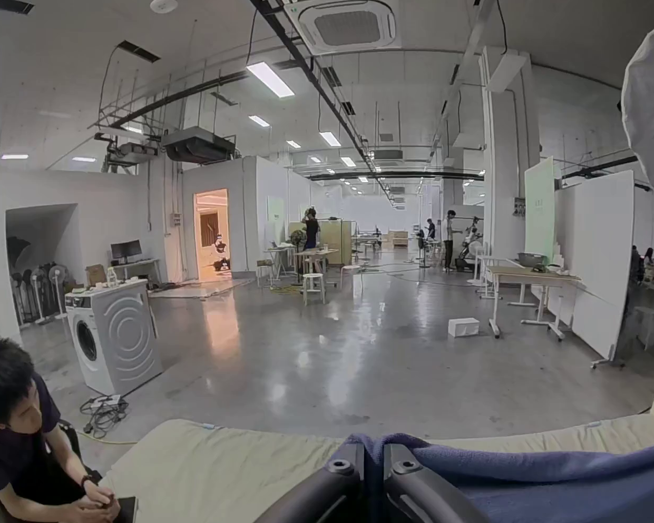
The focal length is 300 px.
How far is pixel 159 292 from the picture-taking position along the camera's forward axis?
6.19 meters

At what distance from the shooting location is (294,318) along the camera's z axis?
3.86 metres

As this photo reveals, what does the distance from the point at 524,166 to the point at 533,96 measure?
165.5 centimetres

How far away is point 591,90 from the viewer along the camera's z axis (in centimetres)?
436.2

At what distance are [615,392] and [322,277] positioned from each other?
4.07 m

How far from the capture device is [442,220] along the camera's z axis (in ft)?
21.36

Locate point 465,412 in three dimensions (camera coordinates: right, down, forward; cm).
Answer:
(85.4, 93.0, 156.0)

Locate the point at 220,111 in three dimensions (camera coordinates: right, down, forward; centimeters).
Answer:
(-253.2, -353.0, 634.2)

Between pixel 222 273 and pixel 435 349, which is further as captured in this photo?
pixel 222 273

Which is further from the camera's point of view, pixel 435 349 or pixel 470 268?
pixel 470 268

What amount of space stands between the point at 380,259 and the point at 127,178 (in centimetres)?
634.7

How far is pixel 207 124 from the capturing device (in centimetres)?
628.4

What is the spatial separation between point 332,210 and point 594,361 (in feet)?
20.72

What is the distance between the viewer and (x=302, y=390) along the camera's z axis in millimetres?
2067

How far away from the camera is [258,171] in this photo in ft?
22.21

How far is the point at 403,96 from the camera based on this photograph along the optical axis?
6389mm

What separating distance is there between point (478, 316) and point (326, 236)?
150.95 inches

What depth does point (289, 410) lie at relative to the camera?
5.872ft

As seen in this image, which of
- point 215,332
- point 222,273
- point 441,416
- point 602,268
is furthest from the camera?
point 222,273

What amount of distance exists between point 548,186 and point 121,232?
8.04 metres

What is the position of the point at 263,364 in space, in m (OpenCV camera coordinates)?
(-0.589, 0.898, 2.545)

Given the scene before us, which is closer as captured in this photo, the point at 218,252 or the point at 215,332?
the point at 215,332

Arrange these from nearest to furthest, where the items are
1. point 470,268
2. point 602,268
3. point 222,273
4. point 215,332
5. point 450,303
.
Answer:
point 602,268 < point 215,332 < point 450,303 < point 470,268 < point 222,273
